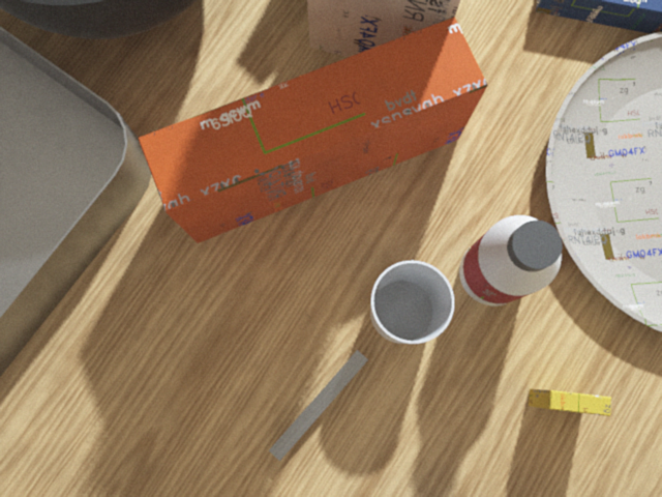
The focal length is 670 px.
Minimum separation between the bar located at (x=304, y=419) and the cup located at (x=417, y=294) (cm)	2.0
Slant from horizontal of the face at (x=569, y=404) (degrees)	1
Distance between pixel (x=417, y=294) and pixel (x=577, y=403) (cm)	13.5
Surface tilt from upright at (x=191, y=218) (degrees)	0
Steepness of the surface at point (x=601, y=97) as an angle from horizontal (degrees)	20
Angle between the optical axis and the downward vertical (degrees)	11
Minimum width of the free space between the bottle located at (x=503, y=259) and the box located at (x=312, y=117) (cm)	8.1
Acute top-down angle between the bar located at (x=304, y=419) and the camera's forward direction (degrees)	42
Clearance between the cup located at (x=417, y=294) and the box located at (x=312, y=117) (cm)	8.1
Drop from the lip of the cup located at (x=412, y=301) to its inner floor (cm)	6.6
